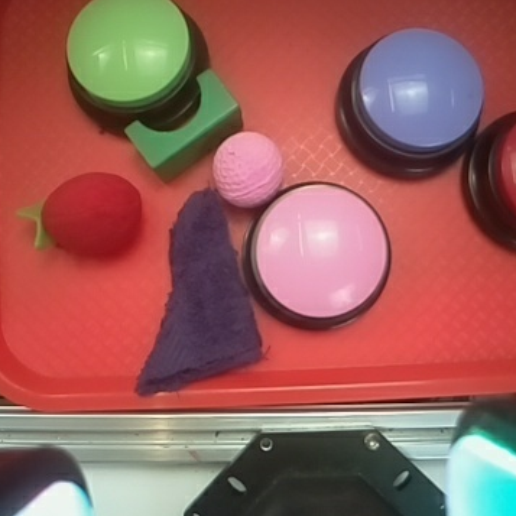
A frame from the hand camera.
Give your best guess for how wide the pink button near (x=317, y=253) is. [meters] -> It measures about 0.080 meters.
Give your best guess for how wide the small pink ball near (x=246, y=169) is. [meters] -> It measures about 0.038 meters.
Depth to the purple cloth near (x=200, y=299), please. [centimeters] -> Estimated at 27.6 centimeters.
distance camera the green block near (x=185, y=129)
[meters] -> Around 0.259 meters.
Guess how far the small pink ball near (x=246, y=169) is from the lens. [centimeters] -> The camera is 25.6 centimeters from the small pink ball near (x=246, y=169).
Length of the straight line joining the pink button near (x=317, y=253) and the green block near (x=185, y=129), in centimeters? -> Close to 9.9 centimeters.
